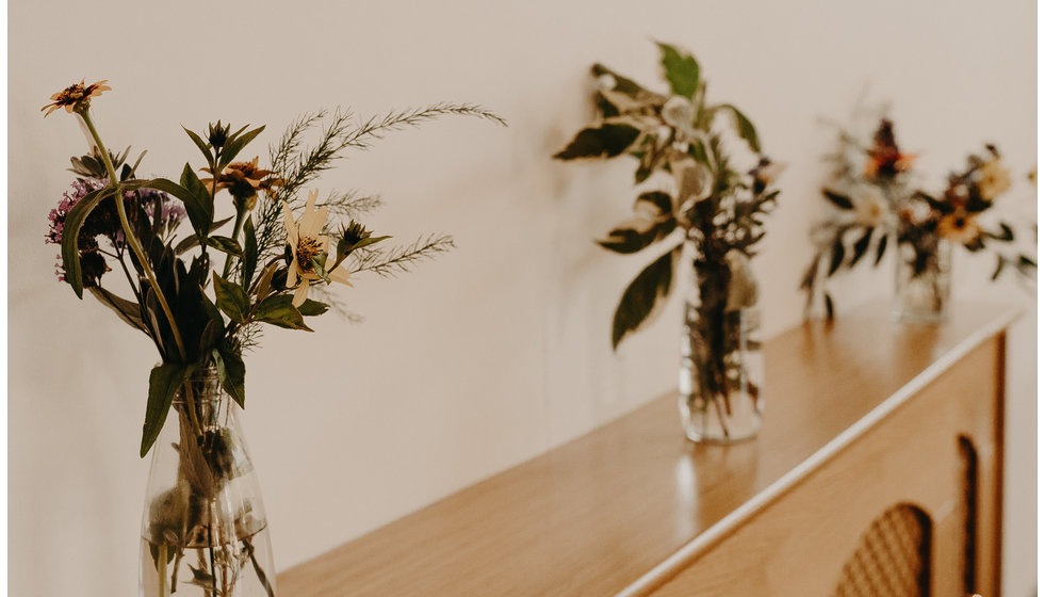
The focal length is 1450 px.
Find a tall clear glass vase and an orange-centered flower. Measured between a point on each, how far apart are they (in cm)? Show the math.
Tall clear glass vase: at (721, 355), depth: about 121.1 cm
Orange-centered flower: at (308, 248), depth: about 73.9 cm
Gap across the image: about 28.5 cm
Depth gap = 121.1 - 73.9 = 47.2 cm
Total distance = sqrt(gap across the image^2 + depth gap^2) = sqrt(28.5^2 + 47.2^2) = 55.1 cm
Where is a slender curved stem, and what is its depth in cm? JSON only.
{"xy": [131, 236], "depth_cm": 74.5}
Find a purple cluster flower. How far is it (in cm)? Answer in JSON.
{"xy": [107, 222], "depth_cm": 75.8}
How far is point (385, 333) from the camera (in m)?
1.039
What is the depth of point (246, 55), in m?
0.910
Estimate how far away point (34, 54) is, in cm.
79.8
